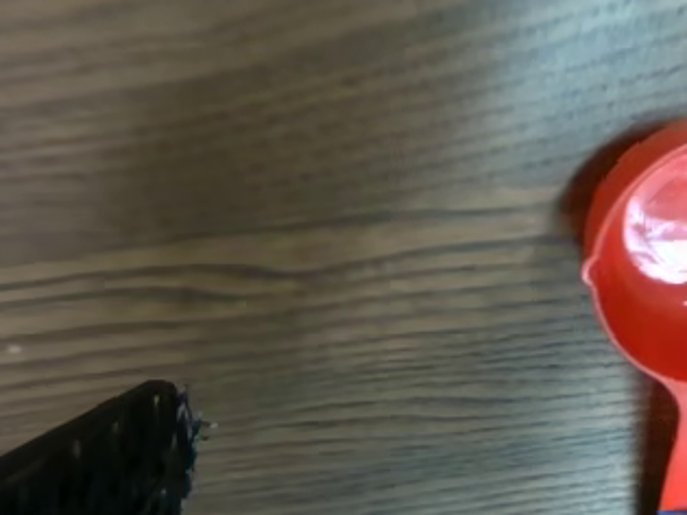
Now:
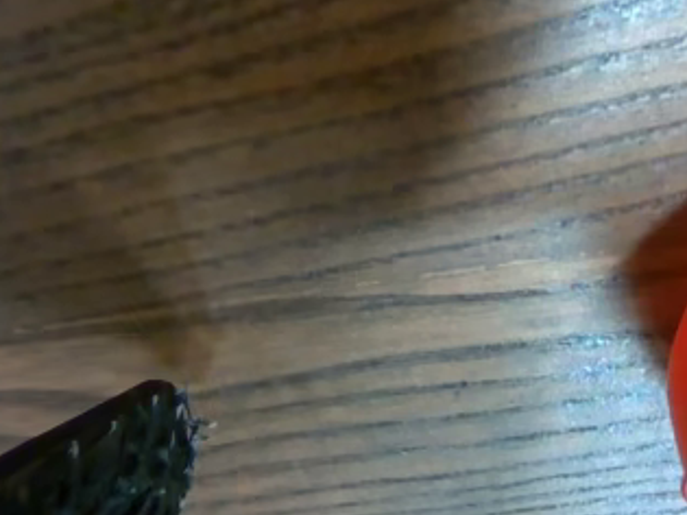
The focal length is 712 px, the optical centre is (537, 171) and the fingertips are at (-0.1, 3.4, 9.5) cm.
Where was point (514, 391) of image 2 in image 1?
[502, 273]
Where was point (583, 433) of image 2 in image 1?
[543, 305]
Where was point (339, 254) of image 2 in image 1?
[403, 184]
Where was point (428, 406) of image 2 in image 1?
[450, 282]
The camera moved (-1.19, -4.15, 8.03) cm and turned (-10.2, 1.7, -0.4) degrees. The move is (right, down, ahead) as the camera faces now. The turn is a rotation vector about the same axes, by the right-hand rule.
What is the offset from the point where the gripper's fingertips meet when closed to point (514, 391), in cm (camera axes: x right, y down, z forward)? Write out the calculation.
Same point in image 1: (502, 273)
Lens distortion: small
Without the rotation = (502, 273) rotated by (10.2, -1.7, 0.4) degrees = (481, 145)
Disparity in y = 145 − 391 = -246 px
Pixels from centre = 145 − 171 = -26 px
Depth = (focal length × move down − pixels from centre × move ahead) / disparity = (712 × (-4.15) − (-26) × 8.03) / (-246) = (-2954.8 − (-208.78)) / (-246) = -2746.02 / (-246) = 11.2 cm
Right of the camera = (x − centre x) × depth / focal length = (514 − 537) × 11.2 / 712 = -0.4 cm
Down from the camera = (y − centre y) × depth / focal length = (391 − 171) × 11.2 / 712 = 3.5 cm
Offset = (right, down, depth) − fingertips = (-0.4, 3.5, 11.2) − (-0.1, 3.4, 9.5) = (-0.3, 0.1, 1.7) cm
Between the fingers? maybe
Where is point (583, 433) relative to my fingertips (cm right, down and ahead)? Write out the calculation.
Same point in image 1: (543, 305)
Lens distortion: small
Without the rotation = (543, 305) rotated by (10.2, -1.7, 0.4) degrees = (521, 177)
Disparity in y = 177 − 433 = -256 px
Pixels from centre = 177 − 171 = 6 px
Depth = (focal length × move down − pixels from centre × move ahead) / disparity = (712 × (-4.15) − 6 × 8.03) / (-256) = (-2954.8 − 48.18) / (-256) = -3002.98 / (-256) = 11.7 cm
Right of the camera = (x − centre x) × depth / focal length = (583 − 537) × 11.7 / 712 = 0.8 cm
Down from the camera = (y − centre y) × depth / focal length = (433 − 171) × 11.7 / 712 = 4.3 cm
Offset = (right, down, depth) − fingertips = (0.8, 4.3, 11.7) − (-0.1, 3.4, 9.5) = (0.9, 0.9, 2.2) cm
Between the fingers? no
